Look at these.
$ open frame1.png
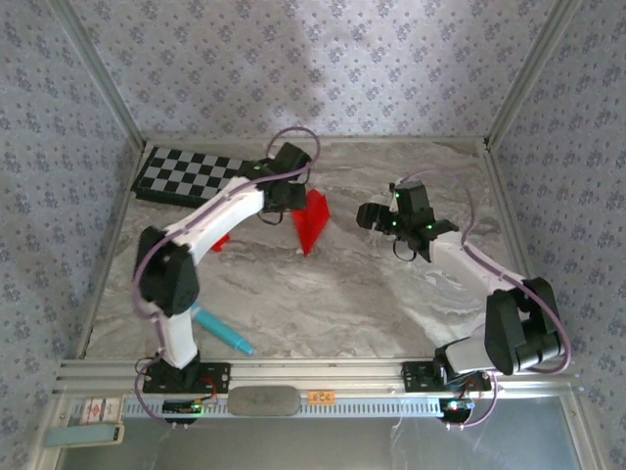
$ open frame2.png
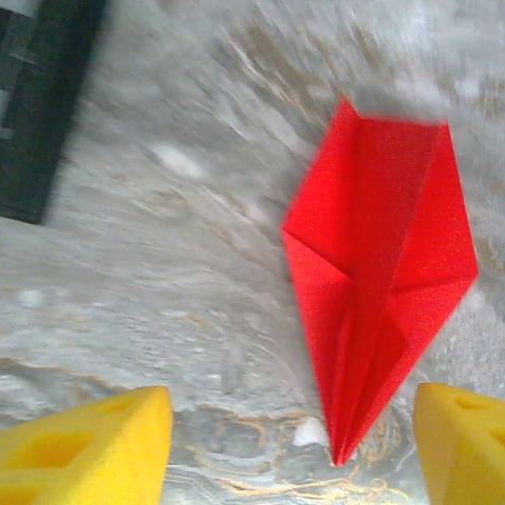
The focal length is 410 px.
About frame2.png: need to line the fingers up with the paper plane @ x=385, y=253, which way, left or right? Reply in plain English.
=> Right, no doubt.
